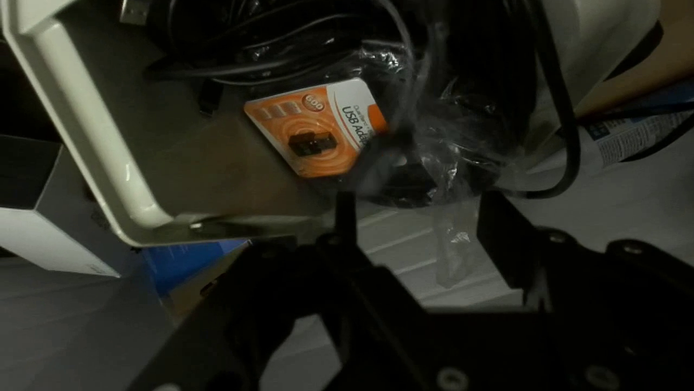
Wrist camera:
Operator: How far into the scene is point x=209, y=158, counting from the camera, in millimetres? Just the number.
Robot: 212
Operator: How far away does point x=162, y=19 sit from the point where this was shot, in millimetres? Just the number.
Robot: 196
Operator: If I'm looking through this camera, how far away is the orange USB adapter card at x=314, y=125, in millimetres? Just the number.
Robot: 258
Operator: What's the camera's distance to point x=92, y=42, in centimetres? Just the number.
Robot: 16.3
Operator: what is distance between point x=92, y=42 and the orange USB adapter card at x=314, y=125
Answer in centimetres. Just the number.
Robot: 12.7
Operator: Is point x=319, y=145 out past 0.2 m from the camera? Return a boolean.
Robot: True
